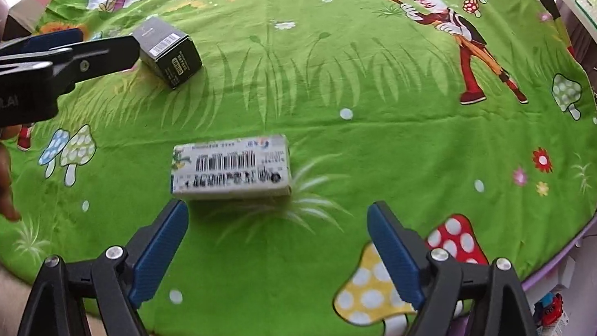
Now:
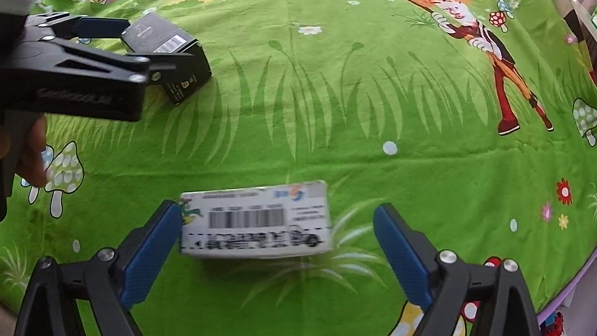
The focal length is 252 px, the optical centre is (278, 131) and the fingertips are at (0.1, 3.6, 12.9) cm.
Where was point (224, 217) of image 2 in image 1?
[208, 162]
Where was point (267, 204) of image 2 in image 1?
[241, 150]
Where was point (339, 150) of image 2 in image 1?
[301, 116]
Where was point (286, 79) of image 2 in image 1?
[261, 65]
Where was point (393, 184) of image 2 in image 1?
[348, 142]
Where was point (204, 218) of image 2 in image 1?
[193, 163]
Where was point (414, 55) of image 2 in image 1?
[378, 40]
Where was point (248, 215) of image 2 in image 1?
[226, 159]
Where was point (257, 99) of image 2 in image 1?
[237, 81]
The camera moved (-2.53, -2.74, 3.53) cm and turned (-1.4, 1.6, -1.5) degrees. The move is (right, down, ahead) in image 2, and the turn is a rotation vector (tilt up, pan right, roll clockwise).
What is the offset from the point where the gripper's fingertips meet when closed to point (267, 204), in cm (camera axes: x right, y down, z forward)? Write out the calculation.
Match in image 1: (241, 150)
Lens distortion: small
Corrected for the turn = (241, 150) rotated by (1.4, -1.6, 1.5) degrees = (233, 143)
Disparity in y = 143 - 204 = -61 px
Pixels from centre = 143 - 131 = 12 px
Depth = (focal length * move down - pixels from centre * move ahead) / disparity = (252 * (-2.74) - 12 * 3.53) / (-61) = (-690.48 - 42.36) / (-61) = -732.84 / (-61) = 12.0 cm
Right of the camera = (x - centre x) * depth / focal length = (267 - 278) * 12.0 / 252 = -0.5 cm
Down from the camera = (y - centre y) * depth / focal length = (204 - 131) * 12.0 / 252 = 3.5 cm
From the fingertips = (right, down, depth) - fingertips = (-0.5, 3.5, 12.0) - (0.1, 3.6, 12.9) = (-0.6, -0.1, -0.9) cm
Between the fingers? yes
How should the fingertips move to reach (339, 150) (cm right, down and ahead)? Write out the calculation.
Match in image 1: (301, 116)
Lens distortion: small
Corrected for the turn = (301, 116) rotated by (1.4, -1.6, 1.5) degrees = (294, 110)
Disparity in x = 294 - 339 = -45 px
Pixels from centre = 294 - 278 = 16 px
Depth = (focal length * move right - pixels from centre * move ahead) / disparity = (252 * (-2.53) - 16 * 3.53) / (-45) = (-637.56 - 56.48) / (-45) = -694.04 / (-45) = 15.4 cm
Right of the camera = (x - centre x) * depth / focal length = (339 - 278) * 15.4 / 252 = 3.7 cm
Down from the camera = (y - centre y) * depth / focal length = (150 - 131) * 15.4 / 252 = 1.2 cm
From the fingertips = (right, down, depth) - fingertips = (3.7, 1.2, 15.4) - (0.1, 3.6, 12.9) = (3.6, -2.4, 2.5) cm
Between the fingers? no
